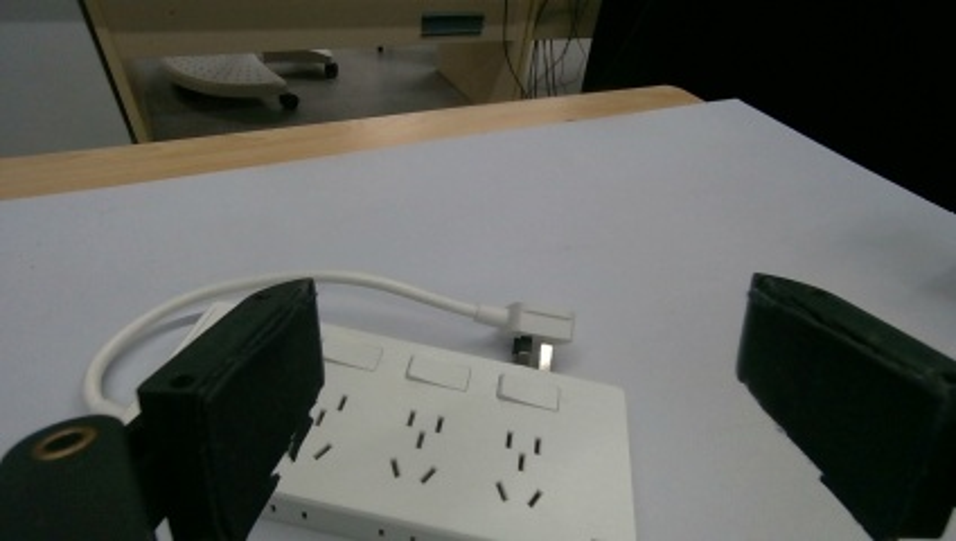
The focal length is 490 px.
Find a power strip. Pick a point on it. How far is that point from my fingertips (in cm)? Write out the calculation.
Where the fingertips would meet: at (520, 303), depth ≈ 11.4 cm
Power strip: at (465, 447), depth ≈ 20.9 cm
Forward = object depth - fingertip depth = 20.9 - 11.4 = 9.5 cm
Right of the fingertips ≈ -1.5 cm
Down from the fingertips ≈ 6.8 cm
Distance = √(forward² + right² + down²) = √(9.5² + (-1.5)² + 6.8²) = 11.8 cm
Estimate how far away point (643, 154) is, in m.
0.49
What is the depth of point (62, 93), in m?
1.13
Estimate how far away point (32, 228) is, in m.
0.30
